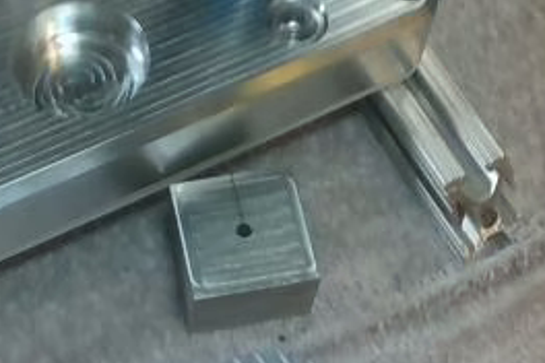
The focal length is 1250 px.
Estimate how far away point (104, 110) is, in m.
0.366
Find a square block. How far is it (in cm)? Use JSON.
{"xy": [248, 273], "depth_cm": 37.4}
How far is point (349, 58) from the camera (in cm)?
38.9
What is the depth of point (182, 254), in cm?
37.7
